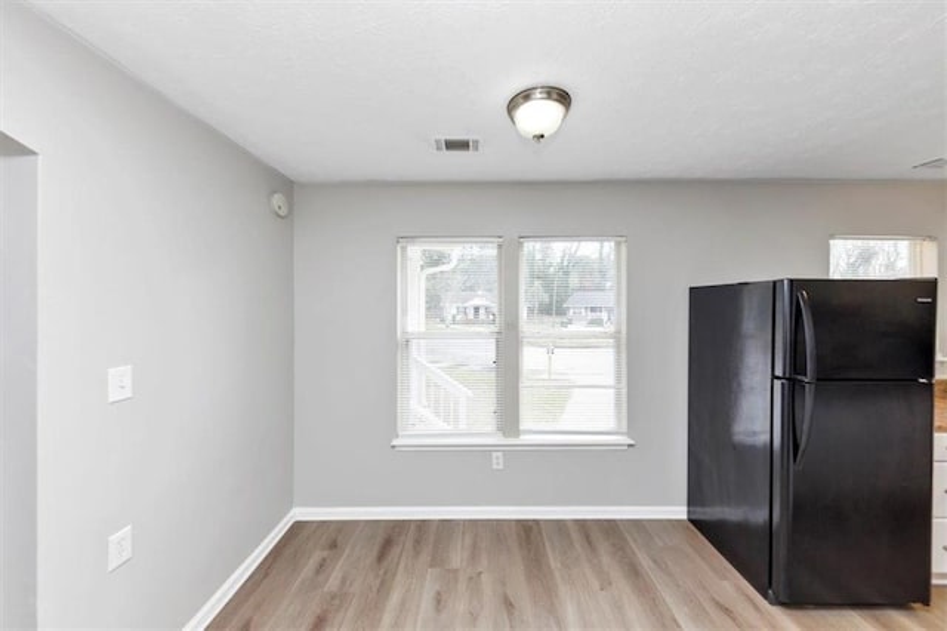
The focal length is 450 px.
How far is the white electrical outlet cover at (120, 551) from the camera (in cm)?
166.1
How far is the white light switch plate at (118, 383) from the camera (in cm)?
165.5
